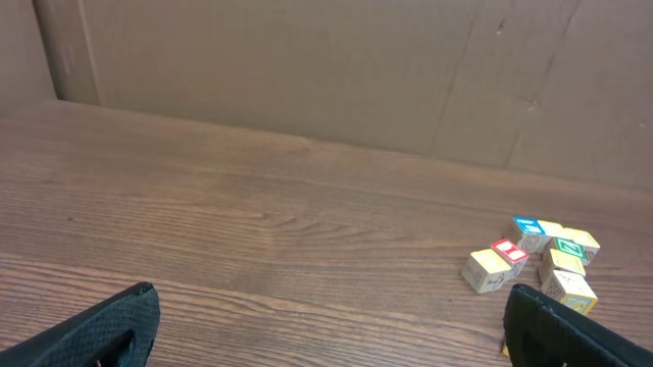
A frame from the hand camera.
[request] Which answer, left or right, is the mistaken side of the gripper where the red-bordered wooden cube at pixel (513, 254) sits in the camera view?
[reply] left
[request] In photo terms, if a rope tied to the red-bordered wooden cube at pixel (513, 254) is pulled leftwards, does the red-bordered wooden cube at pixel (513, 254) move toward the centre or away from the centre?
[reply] toward the centre
